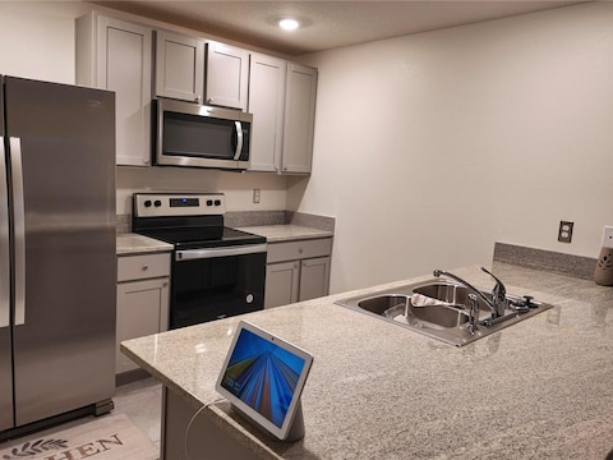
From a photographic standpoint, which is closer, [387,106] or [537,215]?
[537,215]

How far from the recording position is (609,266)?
237cm

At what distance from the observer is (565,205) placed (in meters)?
2.58

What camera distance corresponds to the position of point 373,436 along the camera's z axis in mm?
955

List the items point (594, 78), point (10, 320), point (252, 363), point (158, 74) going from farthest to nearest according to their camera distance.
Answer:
point (158, 74), point (594, 78), point (10, 320), point (252, 363)

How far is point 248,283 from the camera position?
325 centimetres

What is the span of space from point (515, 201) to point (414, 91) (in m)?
1.00

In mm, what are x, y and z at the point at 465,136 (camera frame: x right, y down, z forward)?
(981, -581, 2957)

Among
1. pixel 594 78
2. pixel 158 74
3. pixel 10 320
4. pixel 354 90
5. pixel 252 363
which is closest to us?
pixel 252 363

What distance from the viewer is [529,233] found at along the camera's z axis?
2.71 metres

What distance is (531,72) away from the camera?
8.70ft

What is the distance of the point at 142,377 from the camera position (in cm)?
297

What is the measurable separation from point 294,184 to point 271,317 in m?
2.55

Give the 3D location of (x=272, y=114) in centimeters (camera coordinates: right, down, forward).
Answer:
(-26, -88, 357)

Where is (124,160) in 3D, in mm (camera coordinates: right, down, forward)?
(-1103, -422, 2822)

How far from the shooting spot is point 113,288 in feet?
7.90

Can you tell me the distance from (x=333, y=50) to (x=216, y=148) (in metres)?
1.29

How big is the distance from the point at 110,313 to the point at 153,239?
65cm

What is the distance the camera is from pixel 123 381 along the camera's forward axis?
9.45 feet

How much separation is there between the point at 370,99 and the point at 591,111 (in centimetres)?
144

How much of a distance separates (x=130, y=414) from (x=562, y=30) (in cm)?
308

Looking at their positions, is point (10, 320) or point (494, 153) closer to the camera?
point (10, 320)

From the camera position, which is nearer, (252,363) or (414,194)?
(252,363)
